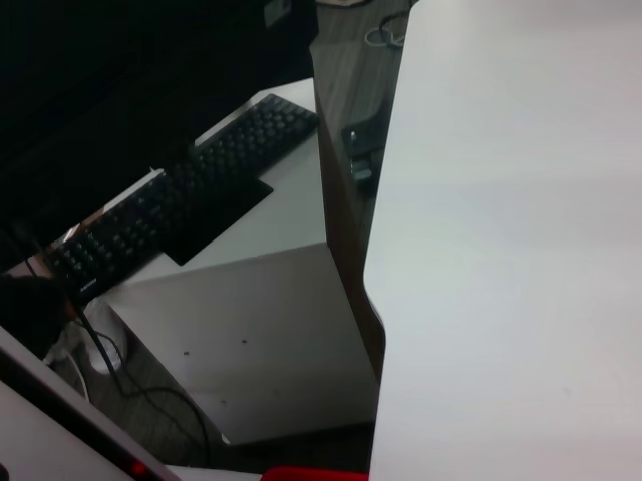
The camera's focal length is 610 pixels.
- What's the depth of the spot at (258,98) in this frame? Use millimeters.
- It's 956 millimeters away.
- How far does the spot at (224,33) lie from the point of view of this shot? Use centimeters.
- That's 73 centimeters.
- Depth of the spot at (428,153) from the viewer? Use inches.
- That's 20 inches.
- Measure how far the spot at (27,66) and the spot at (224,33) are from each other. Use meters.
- approx 0.23 meters
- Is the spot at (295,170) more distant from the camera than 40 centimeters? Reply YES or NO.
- YES.
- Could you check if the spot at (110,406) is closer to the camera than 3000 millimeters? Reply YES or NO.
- YES.
